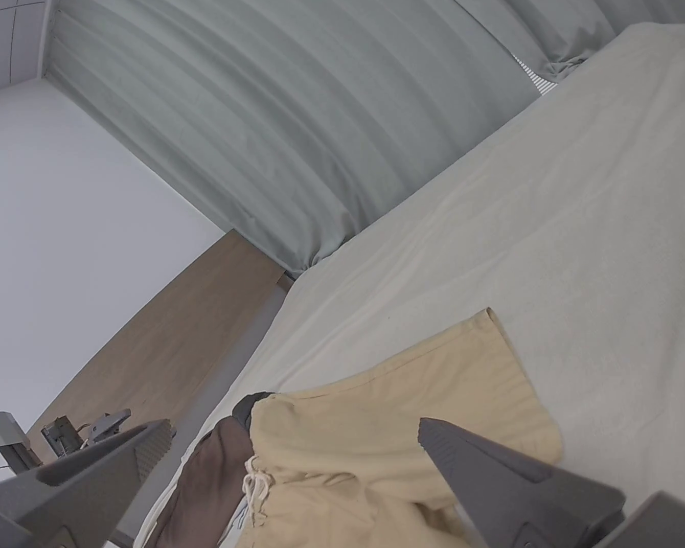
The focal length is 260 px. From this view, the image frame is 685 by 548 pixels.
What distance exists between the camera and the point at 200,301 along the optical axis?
1068 millimetres

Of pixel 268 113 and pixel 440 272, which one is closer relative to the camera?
pixel 440 272

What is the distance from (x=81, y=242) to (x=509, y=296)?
4.917 feet

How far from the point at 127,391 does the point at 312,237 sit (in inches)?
42.34

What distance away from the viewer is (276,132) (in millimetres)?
1041

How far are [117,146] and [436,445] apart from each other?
6.451 feet

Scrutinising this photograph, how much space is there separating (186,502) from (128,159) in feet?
5.690

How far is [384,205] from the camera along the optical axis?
1.162 meters

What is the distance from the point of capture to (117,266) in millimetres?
925

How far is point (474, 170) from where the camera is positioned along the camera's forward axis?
73.9cm

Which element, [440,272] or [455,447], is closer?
[455,447]

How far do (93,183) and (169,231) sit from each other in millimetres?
526

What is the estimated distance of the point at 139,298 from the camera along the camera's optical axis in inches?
36.95

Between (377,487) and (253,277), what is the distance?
1.248m

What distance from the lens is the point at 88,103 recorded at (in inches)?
40.26

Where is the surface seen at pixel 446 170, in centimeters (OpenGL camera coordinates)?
(40.1, 38.9, -96.5)

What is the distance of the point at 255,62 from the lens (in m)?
0.876

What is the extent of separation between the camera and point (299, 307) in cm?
103.6

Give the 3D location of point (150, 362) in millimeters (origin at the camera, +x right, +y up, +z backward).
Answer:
(-713, -332, -794)

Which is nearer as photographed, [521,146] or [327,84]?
[521,146]

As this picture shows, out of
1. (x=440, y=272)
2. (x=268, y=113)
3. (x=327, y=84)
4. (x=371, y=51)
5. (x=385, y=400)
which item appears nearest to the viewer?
(x=385, y=400)

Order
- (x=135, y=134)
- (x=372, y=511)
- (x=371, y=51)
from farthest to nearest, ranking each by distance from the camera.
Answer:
(x=135, y=134) > (x=371, y=51) > (x=372, y=511)

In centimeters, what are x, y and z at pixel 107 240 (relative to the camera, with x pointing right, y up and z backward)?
(-108.7, 17.7, -94.0)
